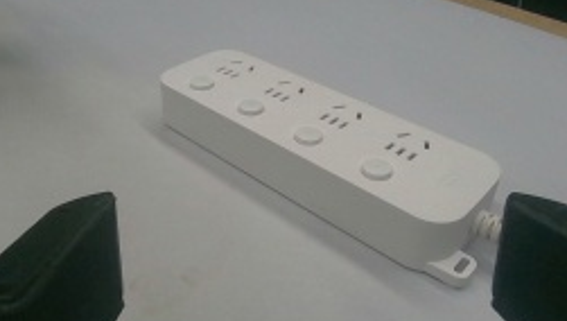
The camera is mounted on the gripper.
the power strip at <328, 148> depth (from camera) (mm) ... 252
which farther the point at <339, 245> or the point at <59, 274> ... point at <339, 245>
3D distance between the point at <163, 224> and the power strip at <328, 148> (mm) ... 92
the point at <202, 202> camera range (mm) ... 260
